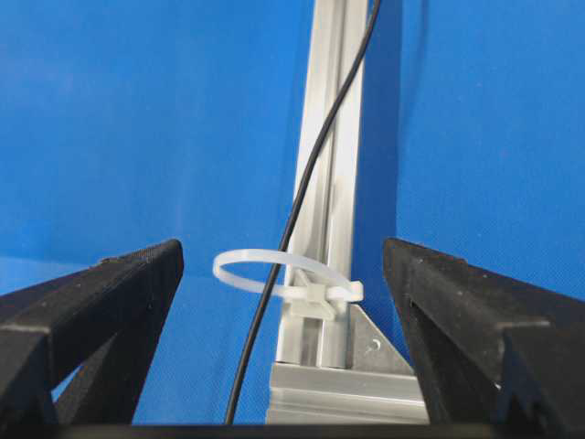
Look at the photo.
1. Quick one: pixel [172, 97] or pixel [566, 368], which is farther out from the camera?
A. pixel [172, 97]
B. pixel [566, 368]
A
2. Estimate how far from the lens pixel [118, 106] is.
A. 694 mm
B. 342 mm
B
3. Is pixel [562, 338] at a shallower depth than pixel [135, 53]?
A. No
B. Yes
B
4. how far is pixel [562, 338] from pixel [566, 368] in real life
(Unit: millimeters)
7 mm
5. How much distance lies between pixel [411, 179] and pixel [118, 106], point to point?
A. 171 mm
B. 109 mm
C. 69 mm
A
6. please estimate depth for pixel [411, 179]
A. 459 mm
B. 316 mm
B
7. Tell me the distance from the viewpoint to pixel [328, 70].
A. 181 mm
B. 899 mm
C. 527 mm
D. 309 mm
D
